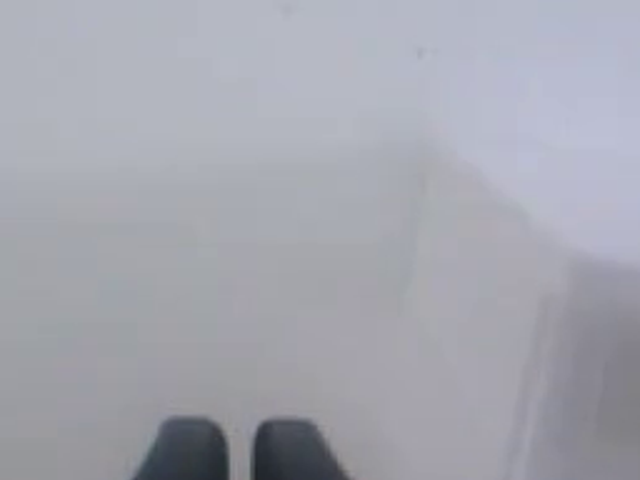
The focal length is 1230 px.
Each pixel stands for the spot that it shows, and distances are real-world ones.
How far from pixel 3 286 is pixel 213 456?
1.925 feet

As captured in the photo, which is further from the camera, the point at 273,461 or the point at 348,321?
the point at 348,321

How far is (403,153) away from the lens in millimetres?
668

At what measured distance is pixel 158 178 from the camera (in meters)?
0.66

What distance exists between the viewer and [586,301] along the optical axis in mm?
455

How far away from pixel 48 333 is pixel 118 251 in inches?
2.44

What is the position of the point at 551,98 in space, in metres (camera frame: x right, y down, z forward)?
(0.124, -0.076, 0.670)

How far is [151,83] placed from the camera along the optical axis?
0.65 metres

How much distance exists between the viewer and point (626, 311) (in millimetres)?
458

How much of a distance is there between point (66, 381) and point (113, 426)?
0.04 meters

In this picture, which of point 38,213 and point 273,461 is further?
point 38,213

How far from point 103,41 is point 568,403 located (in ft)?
1.03

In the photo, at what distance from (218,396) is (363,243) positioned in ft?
0.39

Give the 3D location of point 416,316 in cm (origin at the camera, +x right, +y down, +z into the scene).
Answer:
(5.2, 4.1, 66.6)

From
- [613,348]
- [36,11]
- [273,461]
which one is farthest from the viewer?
[36,11]

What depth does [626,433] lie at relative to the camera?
47.1cm

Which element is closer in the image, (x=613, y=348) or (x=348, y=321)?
(x=613, y=348)

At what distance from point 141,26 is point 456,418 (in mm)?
258

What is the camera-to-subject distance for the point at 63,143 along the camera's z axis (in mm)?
648

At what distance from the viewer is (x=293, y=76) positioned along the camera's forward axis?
0.65 meters

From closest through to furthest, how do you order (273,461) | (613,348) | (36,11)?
(273,461) → (613,348) → (36,11)

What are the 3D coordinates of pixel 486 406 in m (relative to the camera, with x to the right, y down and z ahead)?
(0.069, 0.070, 0.522)

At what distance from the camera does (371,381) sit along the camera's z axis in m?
0.70
